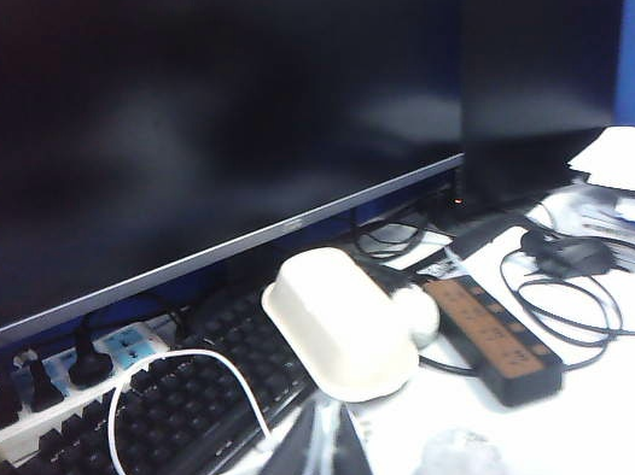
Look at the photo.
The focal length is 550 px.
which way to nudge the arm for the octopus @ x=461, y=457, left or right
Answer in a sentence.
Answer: To grasp the octopus @ x=461, y=457, the jaws have to slide right.
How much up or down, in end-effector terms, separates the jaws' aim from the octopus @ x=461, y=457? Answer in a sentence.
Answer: In the eye-in-hand camera, the up/down gap between the gripper's aim and the octopus @ x=461, y=457 is 0.294 meters down.
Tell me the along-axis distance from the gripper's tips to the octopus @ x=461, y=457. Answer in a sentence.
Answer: Along the tool axis, the octopus @ x=461, y=457 sits beyond the tool tip by 0.199 meters.
